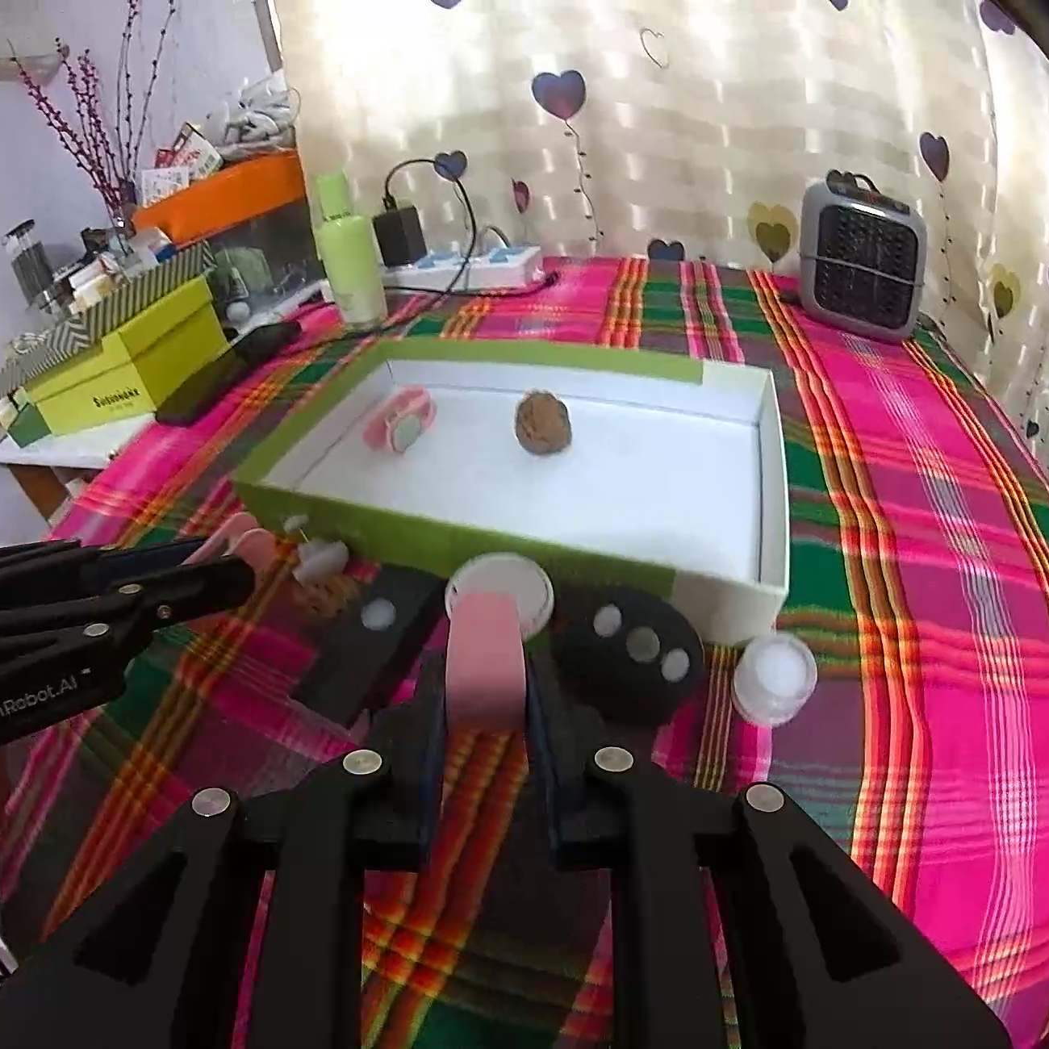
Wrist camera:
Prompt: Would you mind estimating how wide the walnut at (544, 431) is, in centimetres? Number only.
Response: 2.6

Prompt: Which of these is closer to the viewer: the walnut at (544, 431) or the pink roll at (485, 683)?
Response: pink roll

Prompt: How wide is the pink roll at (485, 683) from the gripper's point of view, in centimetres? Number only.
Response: 1.7

